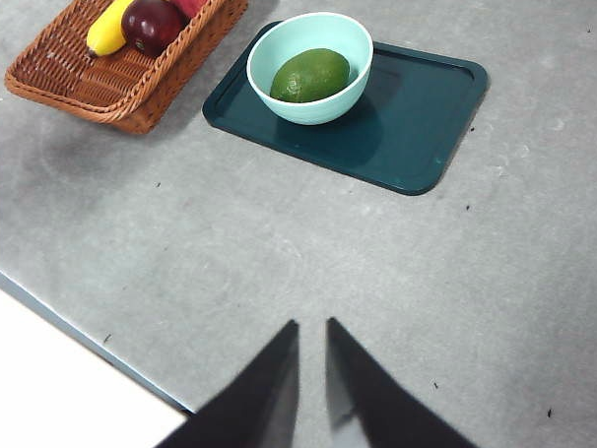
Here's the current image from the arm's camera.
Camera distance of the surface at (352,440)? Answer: 84 mm
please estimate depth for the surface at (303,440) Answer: 316 mm
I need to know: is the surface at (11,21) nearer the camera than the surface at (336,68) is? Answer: No
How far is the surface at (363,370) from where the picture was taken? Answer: 91 mm
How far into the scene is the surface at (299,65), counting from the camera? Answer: 419 mm
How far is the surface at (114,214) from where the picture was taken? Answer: 453 mm
